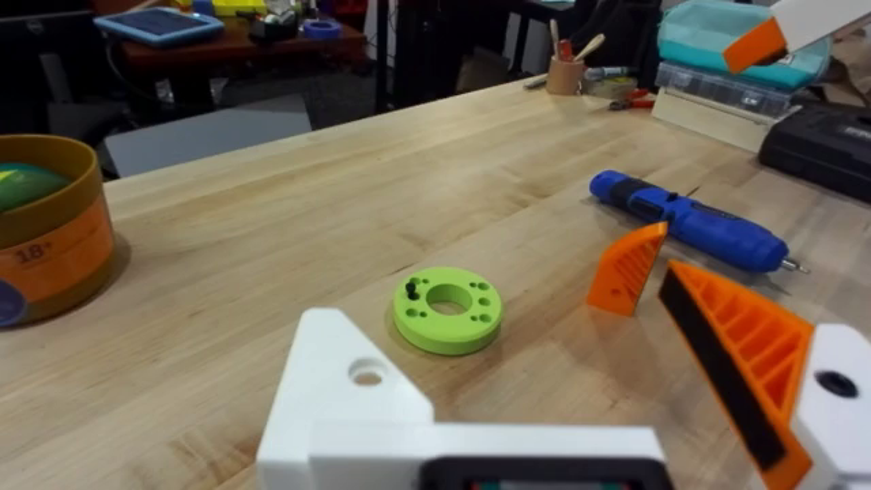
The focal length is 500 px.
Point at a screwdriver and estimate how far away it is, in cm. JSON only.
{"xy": [712, 230], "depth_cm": 49.3}
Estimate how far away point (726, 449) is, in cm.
32.8
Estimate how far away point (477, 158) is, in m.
0.66
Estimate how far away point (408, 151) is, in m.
0.66
